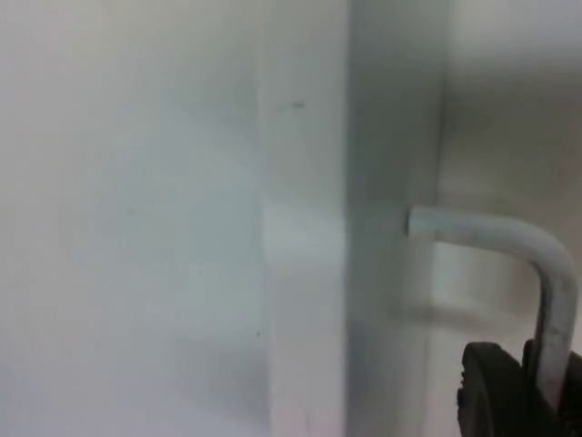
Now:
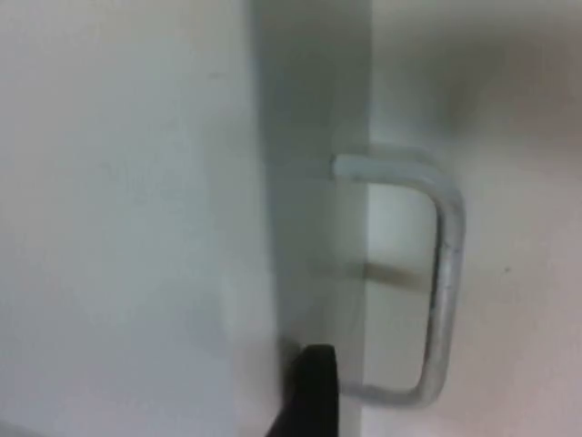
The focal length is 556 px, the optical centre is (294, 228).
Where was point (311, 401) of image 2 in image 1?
on the gripper
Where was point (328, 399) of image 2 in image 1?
on the gripper
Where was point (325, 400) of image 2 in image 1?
on the gripper
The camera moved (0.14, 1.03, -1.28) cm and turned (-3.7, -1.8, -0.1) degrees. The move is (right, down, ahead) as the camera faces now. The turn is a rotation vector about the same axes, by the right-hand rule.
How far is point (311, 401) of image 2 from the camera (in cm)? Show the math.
In image 1: it moves with the camera, so can't triangulate
Estimated depth ≈ 9.2 cm
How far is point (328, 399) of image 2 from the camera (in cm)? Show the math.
In image 1: it moves with the camera, so can't triangulate
Estimated depth ≈ 9.3 cm
